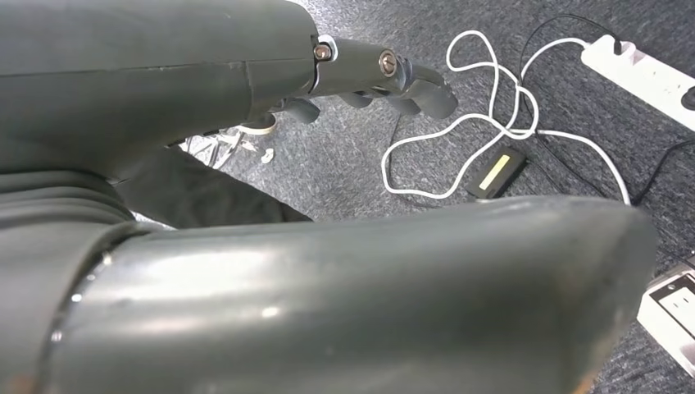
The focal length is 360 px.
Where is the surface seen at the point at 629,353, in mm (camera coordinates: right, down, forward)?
(305, 167, 381)

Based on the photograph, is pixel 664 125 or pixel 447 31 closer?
pixel 664 125

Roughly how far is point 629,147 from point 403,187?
0.32 meters

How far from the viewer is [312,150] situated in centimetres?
77.7

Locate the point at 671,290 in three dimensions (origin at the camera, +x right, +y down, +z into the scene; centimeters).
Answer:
(34.8, 9.9, 37.8)

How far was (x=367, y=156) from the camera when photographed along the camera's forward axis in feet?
2.27

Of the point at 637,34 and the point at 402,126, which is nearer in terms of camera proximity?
the point at 637,34

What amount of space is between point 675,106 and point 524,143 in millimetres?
170

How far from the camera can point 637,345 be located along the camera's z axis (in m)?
0.38

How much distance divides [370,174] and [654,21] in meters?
0.47

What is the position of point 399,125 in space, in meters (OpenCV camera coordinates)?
(0.097, -0.138, 0.672)

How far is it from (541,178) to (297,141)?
1.675ft

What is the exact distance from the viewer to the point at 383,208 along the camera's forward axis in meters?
0.63

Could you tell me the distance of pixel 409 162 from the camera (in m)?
0.63

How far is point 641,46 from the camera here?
0.48m

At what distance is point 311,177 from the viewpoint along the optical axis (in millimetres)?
751

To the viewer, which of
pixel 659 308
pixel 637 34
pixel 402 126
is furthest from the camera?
pixel 402 126

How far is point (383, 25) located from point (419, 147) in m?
0.34

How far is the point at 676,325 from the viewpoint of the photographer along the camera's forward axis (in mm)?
366

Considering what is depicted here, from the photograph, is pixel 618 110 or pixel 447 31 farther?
pixel 447 31

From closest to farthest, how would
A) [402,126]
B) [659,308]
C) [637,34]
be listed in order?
[659,308] → [637,34] → [402,126]

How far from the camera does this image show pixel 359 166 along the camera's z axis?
694 mm

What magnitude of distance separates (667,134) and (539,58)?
21.0 centimetres
